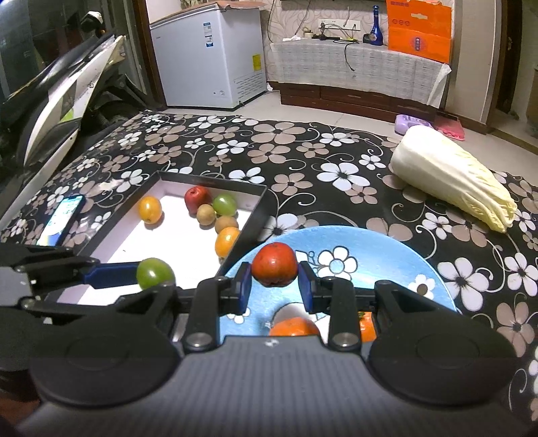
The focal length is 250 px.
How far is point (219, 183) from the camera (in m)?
0.304
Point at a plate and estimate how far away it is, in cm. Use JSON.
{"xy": [365, 257], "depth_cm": 22.7}
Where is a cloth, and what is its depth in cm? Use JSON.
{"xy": [305, 61], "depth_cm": 152.6}
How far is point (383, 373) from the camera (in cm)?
4.2
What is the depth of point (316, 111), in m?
1.717
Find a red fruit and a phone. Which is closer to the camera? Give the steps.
Red fruit: pixel (275, 261), depth: about 13.6 cm
Phone: pixel (59, 225), depth: about 31.5 cm
Compare the depths: 13.6 < 31.5
Closer: red fruit
